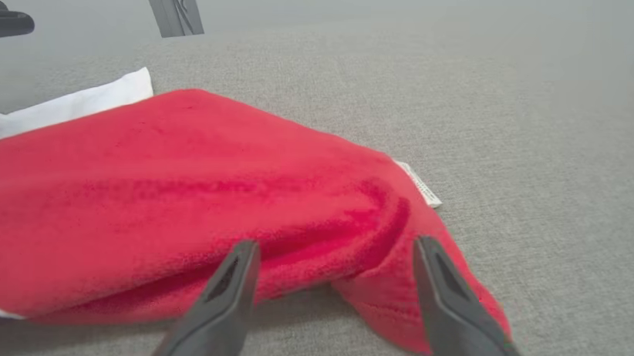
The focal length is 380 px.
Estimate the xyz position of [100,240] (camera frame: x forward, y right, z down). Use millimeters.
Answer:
(119, -68, 20)

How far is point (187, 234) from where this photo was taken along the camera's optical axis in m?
0.119

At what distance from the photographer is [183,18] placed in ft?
2.126

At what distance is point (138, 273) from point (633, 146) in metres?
0.252

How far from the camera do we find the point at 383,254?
11.6 cm

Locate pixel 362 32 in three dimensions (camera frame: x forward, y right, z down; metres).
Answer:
(0.345, 0.040, -0.127)

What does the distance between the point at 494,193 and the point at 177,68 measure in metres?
0.238

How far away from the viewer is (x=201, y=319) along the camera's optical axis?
0.246ft

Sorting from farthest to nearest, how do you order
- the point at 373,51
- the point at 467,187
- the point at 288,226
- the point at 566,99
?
1. the point at 373,51
2. the point at 566,99
3. the point at 467,187
4. the point at 288,226

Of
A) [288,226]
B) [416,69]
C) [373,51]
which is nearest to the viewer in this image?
[288,226]

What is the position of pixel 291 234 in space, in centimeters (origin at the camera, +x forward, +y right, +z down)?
(11.9, -0.8, 1.8)

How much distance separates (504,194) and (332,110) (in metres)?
0.110

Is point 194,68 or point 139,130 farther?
point 194,68

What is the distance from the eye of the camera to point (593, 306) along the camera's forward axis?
0.436 feet

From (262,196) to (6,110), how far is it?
0.235m

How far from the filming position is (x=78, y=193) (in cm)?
12.7

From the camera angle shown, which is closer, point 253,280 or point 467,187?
point 253,280

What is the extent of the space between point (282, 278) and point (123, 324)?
0.065 metres

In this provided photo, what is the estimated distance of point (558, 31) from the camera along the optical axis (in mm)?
338

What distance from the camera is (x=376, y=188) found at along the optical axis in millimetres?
127

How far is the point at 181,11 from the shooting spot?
0.642 metres

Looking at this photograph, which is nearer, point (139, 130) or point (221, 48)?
point (139, 130)

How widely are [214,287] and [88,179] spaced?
7.3 cm
